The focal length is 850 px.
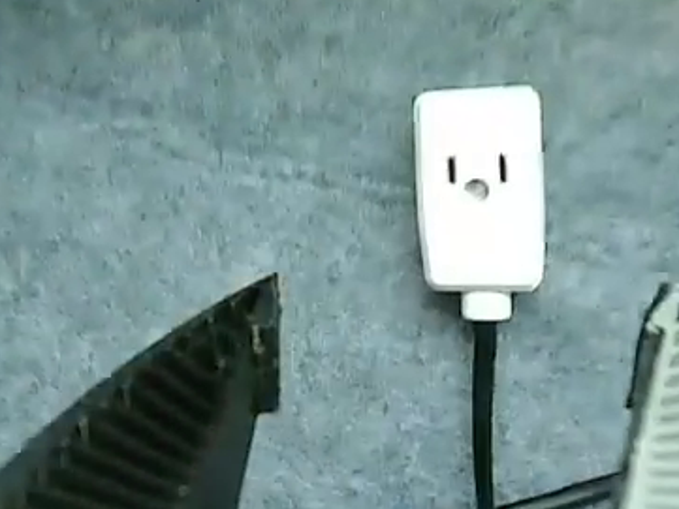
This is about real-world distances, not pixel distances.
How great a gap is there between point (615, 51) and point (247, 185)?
103 mm

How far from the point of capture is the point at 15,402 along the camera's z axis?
0.257 meters

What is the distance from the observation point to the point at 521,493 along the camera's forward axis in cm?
21.8

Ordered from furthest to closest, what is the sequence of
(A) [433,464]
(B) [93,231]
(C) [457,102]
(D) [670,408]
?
(B) [93,231] > (A) [433,464] > (C) [457,102] > (D) [670,408]

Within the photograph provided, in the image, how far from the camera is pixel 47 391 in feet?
0.835

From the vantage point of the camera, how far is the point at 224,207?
238 mm

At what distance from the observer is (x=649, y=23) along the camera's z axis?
20.8 cm

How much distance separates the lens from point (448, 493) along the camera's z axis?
22.3 centimetres

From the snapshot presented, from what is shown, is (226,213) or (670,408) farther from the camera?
(226,213)

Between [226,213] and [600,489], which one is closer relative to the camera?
[600,489]

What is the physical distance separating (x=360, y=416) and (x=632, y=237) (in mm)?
83

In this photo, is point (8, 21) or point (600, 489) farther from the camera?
point (8, 21)

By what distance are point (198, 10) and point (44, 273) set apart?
0.298 ft

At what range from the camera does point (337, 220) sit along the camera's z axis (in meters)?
0.229

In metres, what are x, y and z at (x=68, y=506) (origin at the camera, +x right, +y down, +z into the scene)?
(-0.027, 0.025, 0.087)

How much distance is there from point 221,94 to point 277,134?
0.069 feet

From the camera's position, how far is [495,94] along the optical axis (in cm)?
19.9

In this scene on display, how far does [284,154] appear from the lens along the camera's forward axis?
0.233m

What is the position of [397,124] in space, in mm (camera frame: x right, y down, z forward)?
(16, -35, 225)

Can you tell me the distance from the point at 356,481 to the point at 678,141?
0.389 feet

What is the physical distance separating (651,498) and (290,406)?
0.507ft

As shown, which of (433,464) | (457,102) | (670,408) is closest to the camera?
(670,408)

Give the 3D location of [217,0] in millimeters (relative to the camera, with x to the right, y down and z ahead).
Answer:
(-35, -73, 239)
